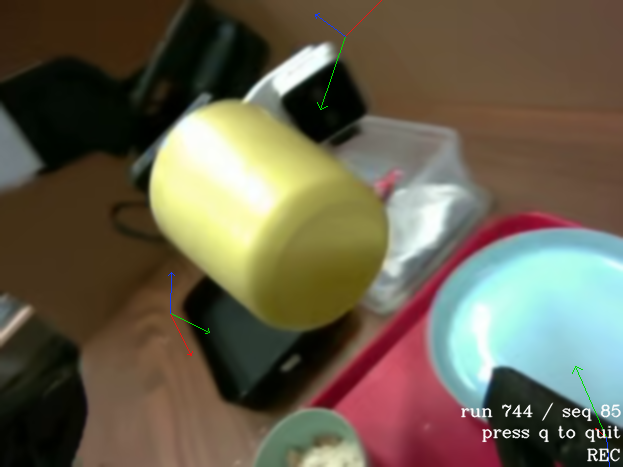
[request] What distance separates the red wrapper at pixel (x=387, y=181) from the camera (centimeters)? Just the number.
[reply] 54.0
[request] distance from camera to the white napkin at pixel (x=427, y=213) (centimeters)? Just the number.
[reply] 47.2
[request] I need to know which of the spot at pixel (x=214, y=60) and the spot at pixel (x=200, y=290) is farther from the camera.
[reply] spot at pixel (x=200, y=290)
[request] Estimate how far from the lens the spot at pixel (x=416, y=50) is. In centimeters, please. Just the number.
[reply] 61.5
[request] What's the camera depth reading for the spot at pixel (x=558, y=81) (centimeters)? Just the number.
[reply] 48.3
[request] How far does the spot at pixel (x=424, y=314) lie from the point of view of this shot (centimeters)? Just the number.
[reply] 43.4
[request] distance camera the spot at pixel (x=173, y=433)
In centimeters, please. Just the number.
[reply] 54.3
